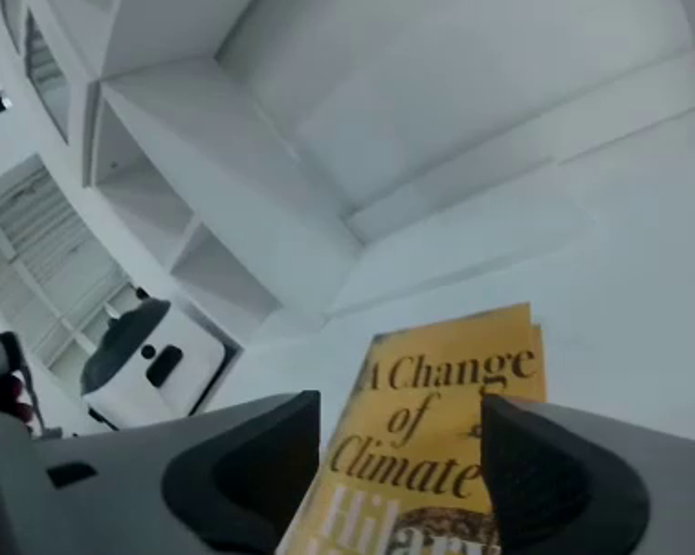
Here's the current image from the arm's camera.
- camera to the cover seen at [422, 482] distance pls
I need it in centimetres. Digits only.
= 14.0
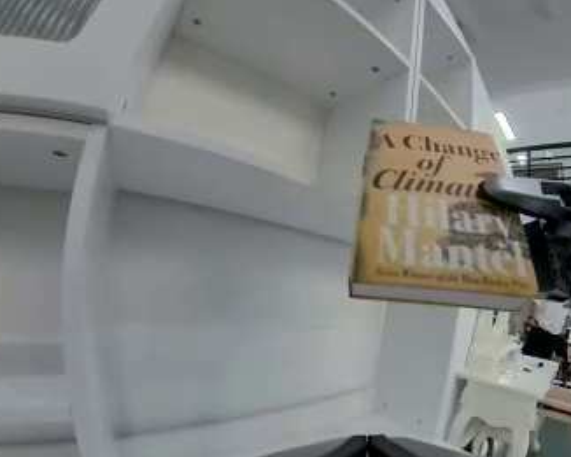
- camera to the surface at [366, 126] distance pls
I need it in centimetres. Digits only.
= 53.1
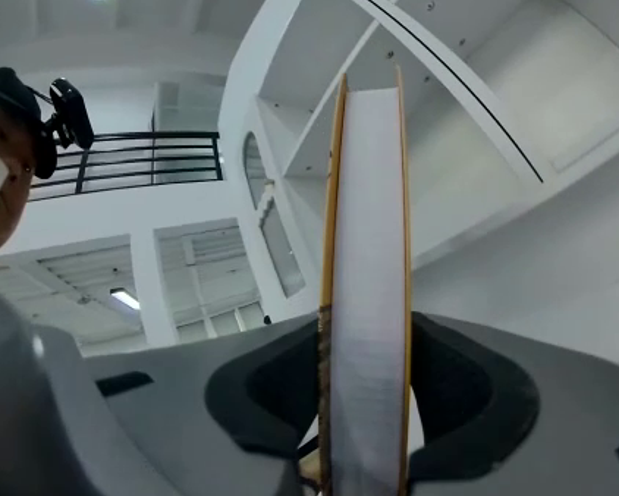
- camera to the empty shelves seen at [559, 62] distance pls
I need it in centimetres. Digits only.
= 12.7
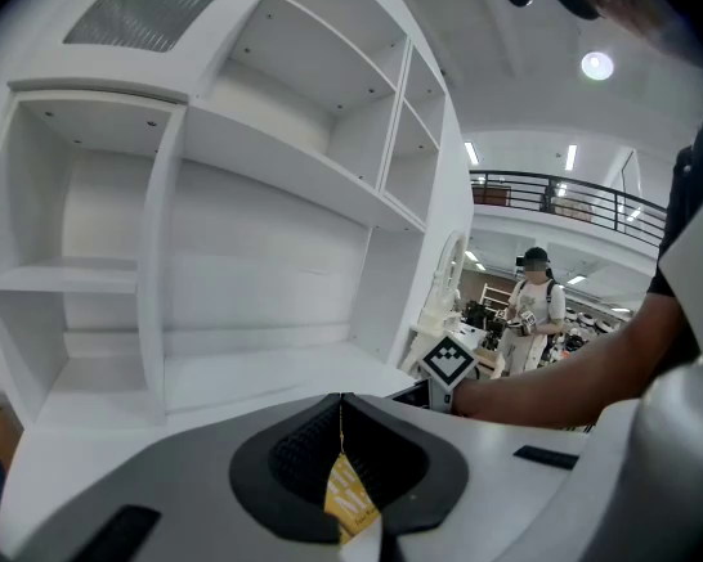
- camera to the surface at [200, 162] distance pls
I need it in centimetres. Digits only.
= 35.7
